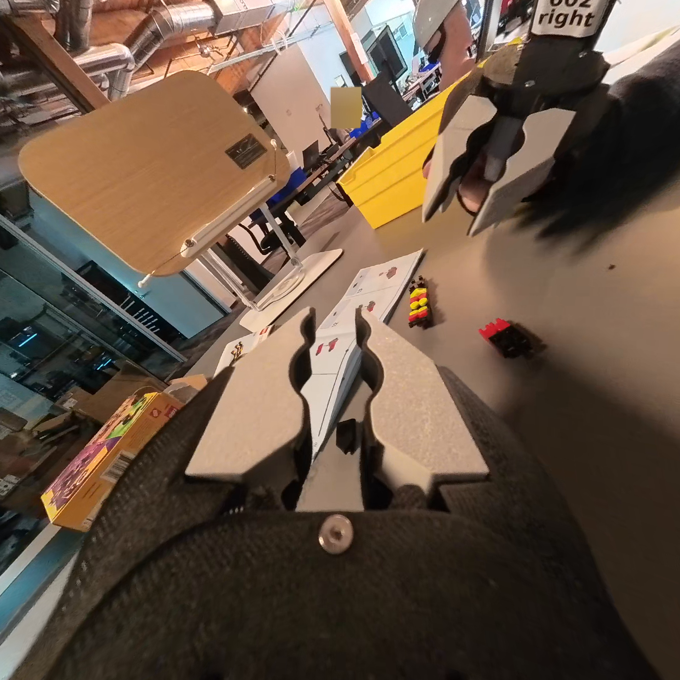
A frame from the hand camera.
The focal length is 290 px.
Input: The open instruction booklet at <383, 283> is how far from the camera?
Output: Estimated at 13.5 inches.
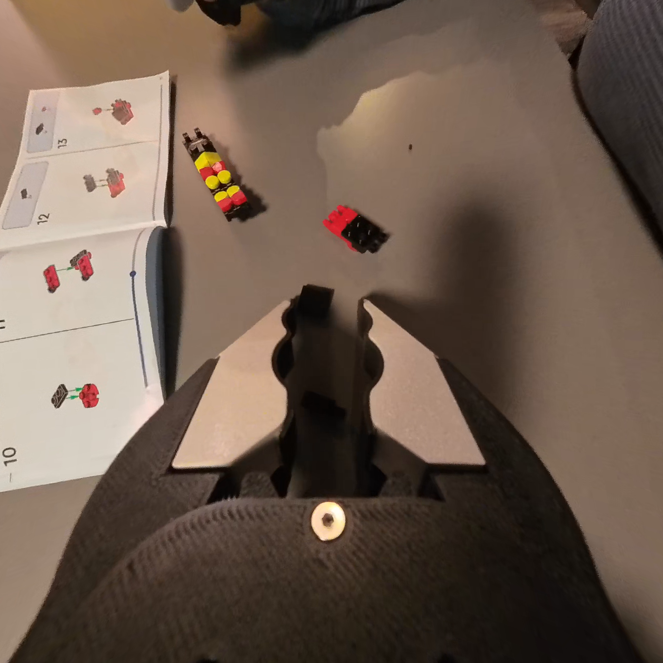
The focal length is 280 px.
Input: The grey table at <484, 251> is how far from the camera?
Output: Estimated at 6.5 inches.
